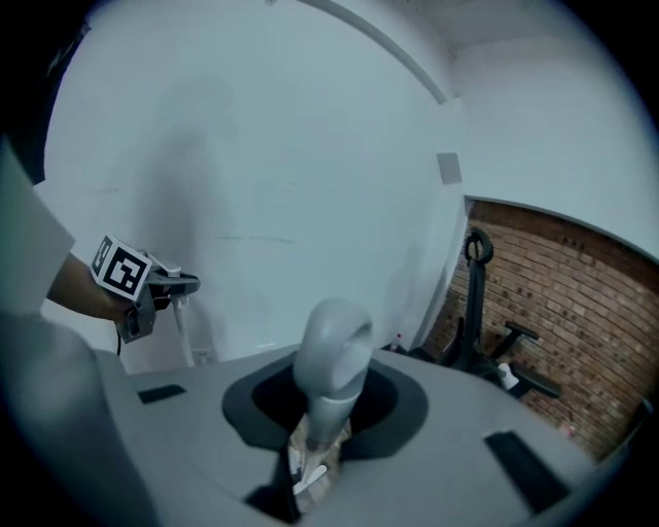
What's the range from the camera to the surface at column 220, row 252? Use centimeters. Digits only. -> 46
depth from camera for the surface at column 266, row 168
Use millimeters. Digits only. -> 441
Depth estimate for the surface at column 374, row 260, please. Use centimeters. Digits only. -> 82
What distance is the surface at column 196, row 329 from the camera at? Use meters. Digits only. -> 0.47
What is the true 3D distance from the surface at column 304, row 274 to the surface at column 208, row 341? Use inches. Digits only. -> 20
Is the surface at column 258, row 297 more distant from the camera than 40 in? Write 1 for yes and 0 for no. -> 0
